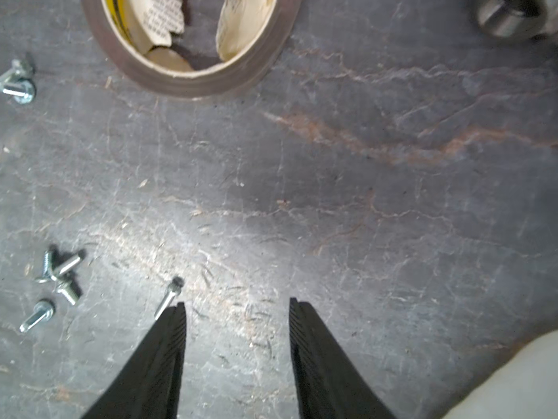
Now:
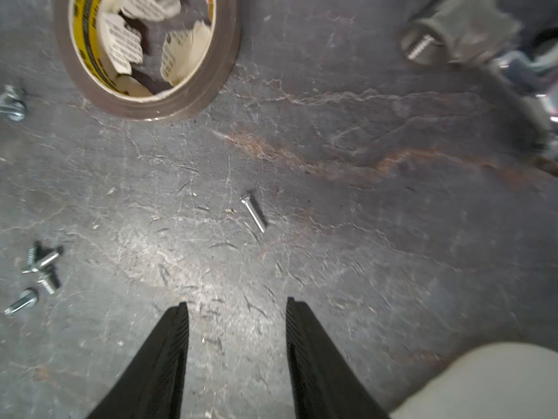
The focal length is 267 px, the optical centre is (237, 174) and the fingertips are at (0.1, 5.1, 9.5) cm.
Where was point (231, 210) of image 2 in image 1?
[284, 201]
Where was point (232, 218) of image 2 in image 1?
[285, 209]
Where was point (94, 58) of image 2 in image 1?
[123, 26]
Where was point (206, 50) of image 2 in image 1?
[268, 16]
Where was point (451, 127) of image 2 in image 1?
[523, 106]
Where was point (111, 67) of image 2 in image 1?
[144, 38]
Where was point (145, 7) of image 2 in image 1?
out of view
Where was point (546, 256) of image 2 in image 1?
out of view
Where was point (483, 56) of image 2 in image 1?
out of view
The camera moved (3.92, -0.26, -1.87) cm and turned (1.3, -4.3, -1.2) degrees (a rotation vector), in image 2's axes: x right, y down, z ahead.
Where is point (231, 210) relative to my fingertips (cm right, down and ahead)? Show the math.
In image 1: (284, 201)
Lens distortion: small
Corrected for the turn = (284, 201) rotated by (-1.3, 4.3, 1.2) degrees = (304, 209)
Parallax in x = 304 - 231 = 73 px
Pixels from centre = 304 - 237 = 67 px
Depth = (focal length * move right - pixels from centre * move ahead) / parallax = (267 * 3.92 - 67 * (-1.87)) / 73 = (1046.64 - (-125.29)) / 73 = 1171.93 / 73 = 16.1 cm
Right of the camera ~ -0.3 cm
Down from the camera ~ 2.0 cm
Offset = (right, down, depth) - fingertips = (-0.3, 2.0, 16.1) - (0.1, 5.1, 9.5) = (-0.4, -3.1, 6.6) cm
Would closing now pinch that exact spot? no
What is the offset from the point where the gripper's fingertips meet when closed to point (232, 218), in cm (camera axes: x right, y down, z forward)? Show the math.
In image 1: (285, 209)
Lens distortion: small
Corrected for the turn = (285, 209) rotated by (-1.3, 4.3, 1.2) degrees = (305, 217)
Parallax in x = 305 - 232 = 73 px
Pixels from centre = 305 - 237 = 68 px
Depth = (focal length * move right - pixels from centre * move ahead) / parallax = (267 * 3.92 - 68 * (-1.87)) / 73 = (1046.64 - (-127.16)) / 73 = 1173.8 / 73 = 16.1 cm
Right of the camera ~ -0.3 cm
Down from the camera ~ 2.5 cm
Offset = (right, down, depth) - fingertips = (-0.3, 2.5, 16.1) - (0.1, 5.1, 9.5) = (-0.4, -2.6, 6.6) cm
Would closing now pinch that exact spot? no
